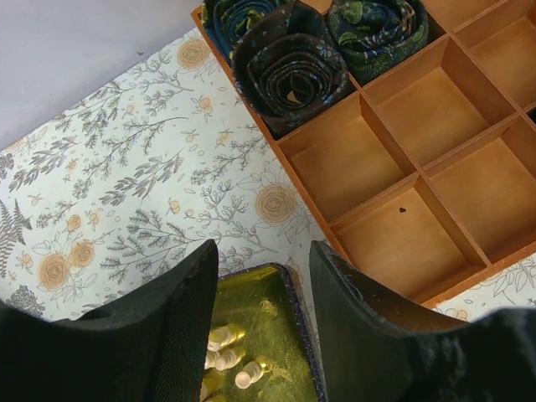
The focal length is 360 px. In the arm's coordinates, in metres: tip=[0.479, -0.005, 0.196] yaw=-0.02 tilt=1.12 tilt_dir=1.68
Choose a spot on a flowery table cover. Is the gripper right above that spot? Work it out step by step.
Flowery table cover: pixel (148, 175)
Where the gripper would land: (319, 270)
Error right in the picture ≈ -0.182 m
Error up in the picture ≈ 0.103 m
Picture right, in the arm's axes = (cos(yaw), sin(yaw)) = (cos(-0.02), sin(-0.02)) = (1.000, -0.020)
Picture up, in the arm's axes = (-sin(yaw), cos(yaw)) = (0.020, 1.000)
Move = error right × picture right + error up × picture up = -0.182 × (1.000, -0.020) + 0.103 × (0.020, 1.000) = (-0.180, 0.107) m
New position = tip + move = (0.479, -0.005) + (-0.180, 0.107) = (0.299, 0.102) m
Length of the move = √((-0.180)² + 0.107²) = 0.209 m
Lined up (within 0.02 m)? 0.209 ≥ 0.02, so no
